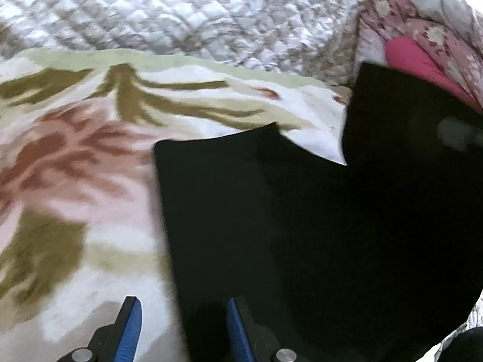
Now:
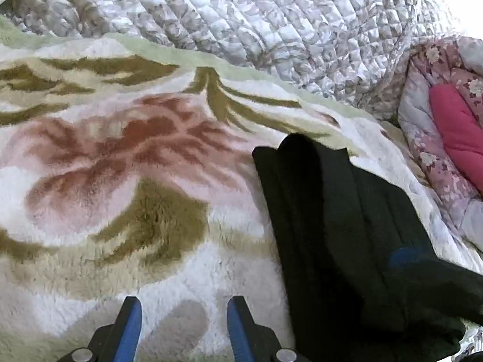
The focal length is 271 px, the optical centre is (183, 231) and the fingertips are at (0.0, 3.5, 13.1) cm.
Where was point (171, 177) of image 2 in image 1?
[50, 201]
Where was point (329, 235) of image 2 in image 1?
[235, 234]
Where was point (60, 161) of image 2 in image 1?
out of view
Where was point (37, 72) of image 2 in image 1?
out of view
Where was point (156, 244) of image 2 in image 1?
[28, 279]
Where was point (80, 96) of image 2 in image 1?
out of view
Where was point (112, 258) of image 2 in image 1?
out of view
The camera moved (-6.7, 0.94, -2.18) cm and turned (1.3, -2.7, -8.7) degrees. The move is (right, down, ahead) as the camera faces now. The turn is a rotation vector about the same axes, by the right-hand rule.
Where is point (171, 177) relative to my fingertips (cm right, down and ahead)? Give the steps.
In image 1: (50, 201)
Lens distortion: too large to triangulate
Estimated depth ≈ 18.8 cm
Right of the camera = (x − centre x) × depth / focal length = (171 − 183) × 18.8 / 271 = -0.8 cm
Down from the camera = (y − centre y) × depth / focal length = (177 − 231) × 18.8 / 271 = -3.7 cm
From the fingertips = (right, down, depth) − fingertips = (-0.8, -3.7, 18.8) − (0.0, 3.5, 13.1) = (-0.8, -7.2, 5.7) cm
If I closed now, would that point be between the fingertips? no
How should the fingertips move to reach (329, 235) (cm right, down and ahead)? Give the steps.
In image 1: (235, 234)
Lens distortion: too large to triangulate
Estimated depth ≈ 14.9 cm
Right of the camera ≈ 8.9 cm
Down from the camera ≈ 0.2 cm
From the fingertips = (right, down, depth) − fingertips = (8.9, 0.2, 14.9) − (0.0, 3.5, 13.1) = (8.9, -3.3, 1.8) cm
If I closed now, would that point be between the fingertips? no
